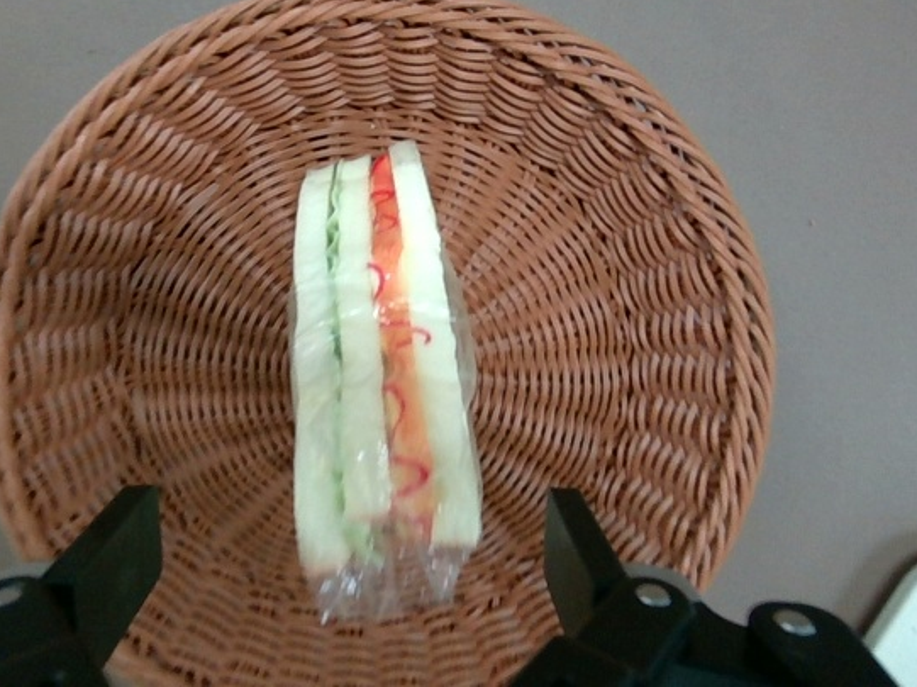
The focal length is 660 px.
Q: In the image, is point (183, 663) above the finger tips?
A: No.
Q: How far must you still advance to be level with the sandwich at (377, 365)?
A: About 29 mm.
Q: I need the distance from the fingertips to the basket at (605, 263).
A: About 166 mm.
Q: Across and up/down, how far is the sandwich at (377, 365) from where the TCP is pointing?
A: Right: 4 mm, up: 26 mm.
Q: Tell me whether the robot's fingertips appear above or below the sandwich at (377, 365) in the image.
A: Below.
